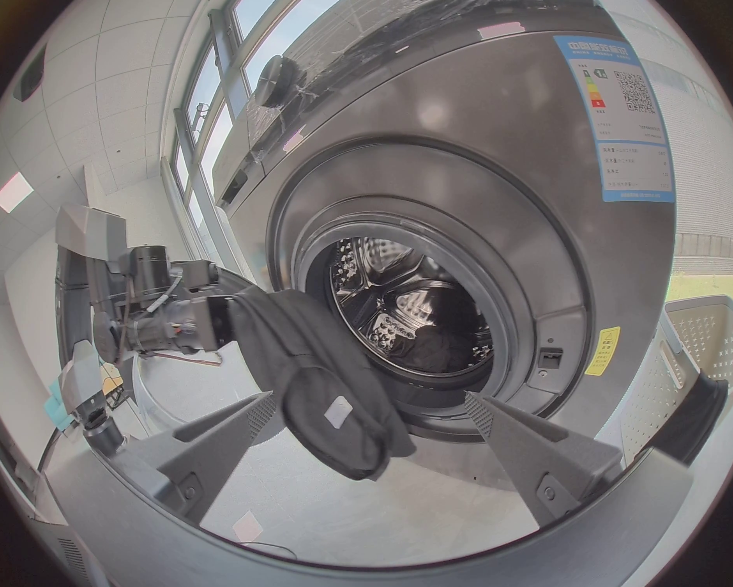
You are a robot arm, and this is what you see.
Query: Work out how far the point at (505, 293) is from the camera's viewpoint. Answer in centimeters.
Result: 14.7 cm
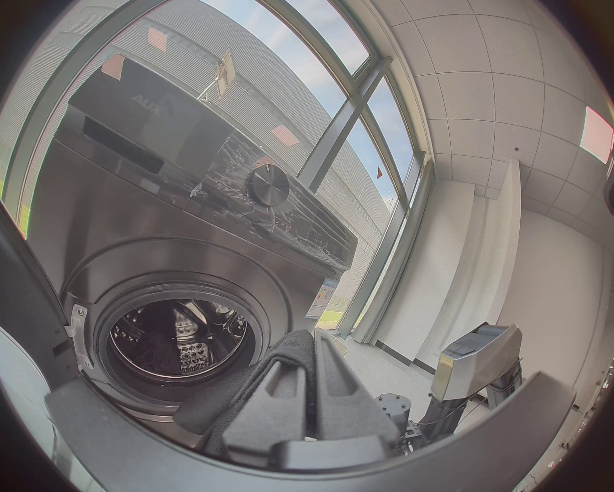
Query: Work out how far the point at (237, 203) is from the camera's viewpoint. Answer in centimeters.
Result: 19.9 cm
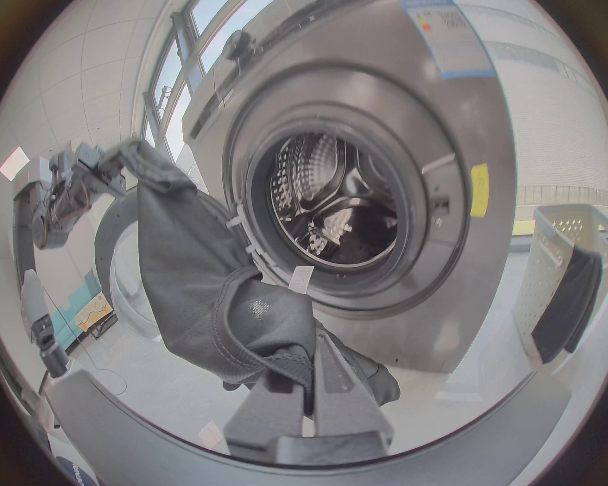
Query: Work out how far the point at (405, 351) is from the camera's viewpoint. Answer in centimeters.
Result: 30.5 cm
